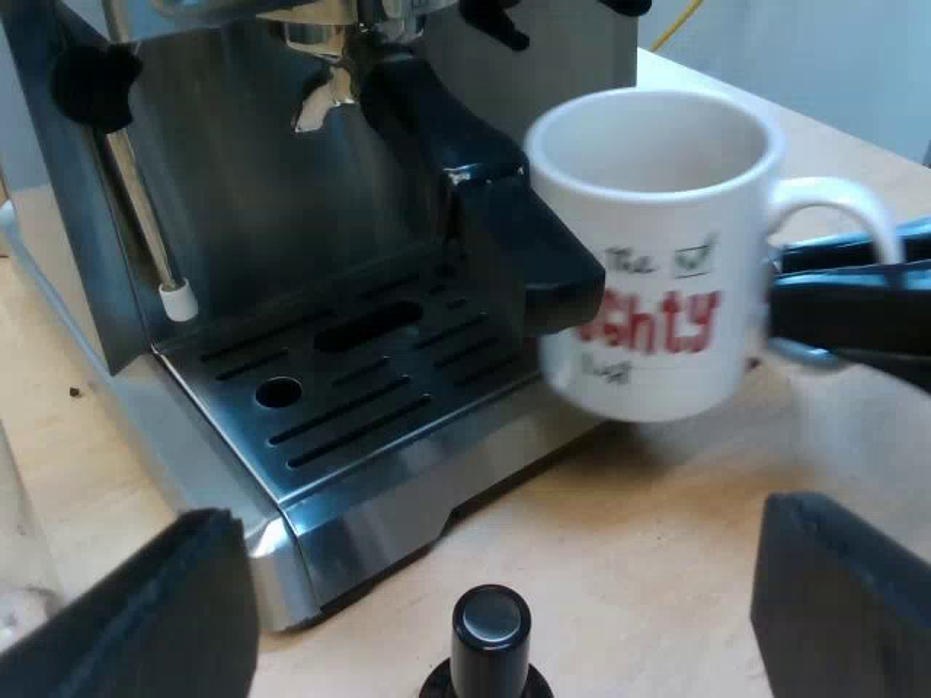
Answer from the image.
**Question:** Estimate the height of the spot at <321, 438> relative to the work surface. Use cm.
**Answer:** Around 5.6 cm

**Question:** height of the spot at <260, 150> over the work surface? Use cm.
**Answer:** Around 13.1 cm

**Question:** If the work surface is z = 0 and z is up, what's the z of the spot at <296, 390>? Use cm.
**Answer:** Around 5.3 cm

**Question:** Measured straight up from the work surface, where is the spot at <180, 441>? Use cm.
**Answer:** Around 5.3 cm

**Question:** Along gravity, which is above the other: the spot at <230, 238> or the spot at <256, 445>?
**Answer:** The spot at <230, 238>

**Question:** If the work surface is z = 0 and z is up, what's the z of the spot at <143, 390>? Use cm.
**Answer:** Around 5.2 cm

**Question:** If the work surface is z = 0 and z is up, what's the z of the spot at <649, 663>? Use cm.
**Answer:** Around 0.0 cm

